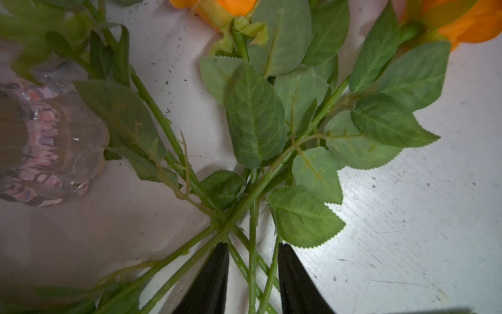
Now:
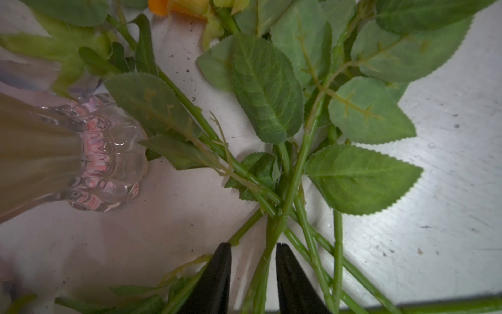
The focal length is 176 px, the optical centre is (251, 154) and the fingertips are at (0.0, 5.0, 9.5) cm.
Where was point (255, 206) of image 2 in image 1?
[207, 222]
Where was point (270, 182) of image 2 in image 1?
[232, 200]
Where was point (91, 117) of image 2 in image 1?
[47, 107]
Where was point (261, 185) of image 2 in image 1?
[215, 208]
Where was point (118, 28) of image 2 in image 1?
[96, 17]
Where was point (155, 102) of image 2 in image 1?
[123, 116]
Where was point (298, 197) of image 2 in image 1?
[253, 219]
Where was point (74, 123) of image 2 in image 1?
[23, 111]
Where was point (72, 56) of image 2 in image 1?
[36, 37]
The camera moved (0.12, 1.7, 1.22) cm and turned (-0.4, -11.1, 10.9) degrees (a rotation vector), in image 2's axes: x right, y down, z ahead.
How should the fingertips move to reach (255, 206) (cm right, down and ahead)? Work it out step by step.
Match in image 1: (207, 222)
Lens distortion: small, but non-square pixels can throw off triangulation
Depth by eye ≈ 12.8 cm
Right of the camera ≈ 0.3 cm
Down from the camera ≈ 3.5 cm
From the fingertips = (right, down, depth) − fingertips = (0.3, 3.5, 12.8) − (0.0, 5.0, 9.5) = (0.3, -1.5, 3.3) cm
If I closed now, would that point be between the fingertips? no
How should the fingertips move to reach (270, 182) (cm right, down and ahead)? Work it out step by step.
Match in image 1: (232, 200)
Lens distortion: small, but non-square pixels can throw off triangulation
Depth by eye ≈ 11.3 cm
Right of the camera = (x − centre x) × depth ÷ focal length = (270 − 251) × 11.3 ÷ 176 = 1.2 cm
Down from the camera = (y − centre y) × depth ÷ focal length = (182 − 154) × 11.3 ÷ 176 = 1.8 cm
From the fingertips = (right, down, depth) − fingertips = (1.2, 1.8, 11.3) − (0.0, 5.0, 9.5) = (1.2, -3.2, 1.8) cm
If I closed now, would that point be between the fingertips? no
